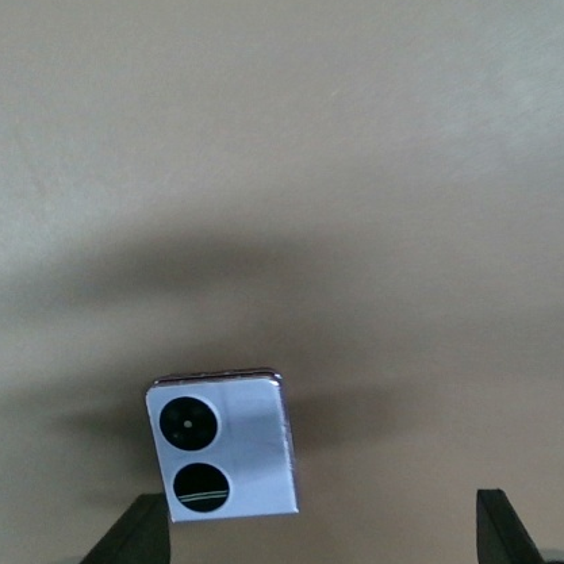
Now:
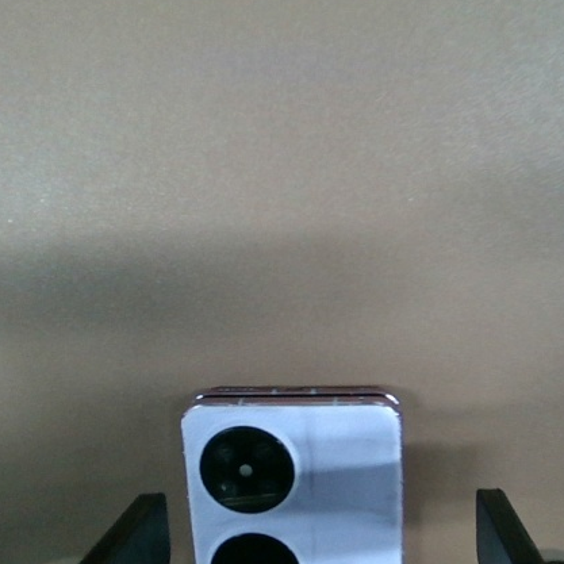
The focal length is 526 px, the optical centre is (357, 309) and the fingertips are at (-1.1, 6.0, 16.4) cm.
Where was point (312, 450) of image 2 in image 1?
[227, 408]
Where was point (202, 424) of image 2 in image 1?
[158, 397]
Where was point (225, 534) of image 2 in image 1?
[180, 465]
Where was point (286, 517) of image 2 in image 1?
[216, 451]
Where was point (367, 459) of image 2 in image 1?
[260, 412]
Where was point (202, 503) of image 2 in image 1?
[163, 446]
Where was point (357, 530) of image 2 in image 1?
[261, 457]
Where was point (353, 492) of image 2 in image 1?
[255, 433]
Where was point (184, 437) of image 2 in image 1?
[148, 406]
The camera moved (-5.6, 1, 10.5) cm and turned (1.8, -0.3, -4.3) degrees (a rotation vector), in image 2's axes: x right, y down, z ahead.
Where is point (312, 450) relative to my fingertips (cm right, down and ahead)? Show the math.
In image 1: (227, 408)
Lens distortion: small
Corrected for the turn = (227, 408) rotated by (-1.8, 0.3, 4.3) degrees = (221, 415)
Parallax in x = 221 - 312 = -91 px
Pixels from centre = 221 - 357 = -136 px
Depth = (focal length · move right - pixels from centre · move ahead) / parallax = (526 · (-5.6) - (-136) · 10.5) / (-91) = (-2945.6 - (-1428)) / (-91) = -1517.6 / (-91) = 16.7 cm
Right of the camera = (x - centre x) · depth / focal length = (312 - 357) · 16.7 / 526 = -1.4 cm
Down from the camera = (y - centre y) · depth / focal length = (450 - 309) · 16.7 / 526 = 4.5 cm
From the fingertips = (right, down, depth) - fingertips = (-1.4, 4.5, 16.7) - (-1.1, 6.0, 16.4) = (-0.3, -1.5, 0.3) cm
Between the fingers? maybe
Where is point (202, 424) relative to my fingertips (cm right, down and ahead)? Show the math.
In image 1: (158, 397)
Lens distortion: small
Corrected for the turn = (158, 397) rotated by (-1.8, 0.3, 4.3) degrees = (153, 399)
Parallax in x = 153 - 202 = -49 px
Pixels from centre = 153 - 357 = -204 px
Depth = (focal length · move right - pixels from centre · move ahead) / parallax = (526 · (-5.6) - (-204) · 10.5) / (-49) = (-2945.6 - (-2142)) / (-49) = -803.6 / (-49) = 16.4 cm
Right of the camera = (x - centre x) · depth / focal length = (202 - 357) · 16.4 / 526 = -4.8 cm
Down from the camera = (y - centre y) · depth / focal length = (424 - 309) · 16.4 / 526 = 3.6 cm
From the fingertips = (right, down, depth) - fingertips = (-4.8, 3.6, 16.4) - (-1.1, 6.0, 16.4) = (-3.7, -2.4, 0.0) cm
Between the fingers? no
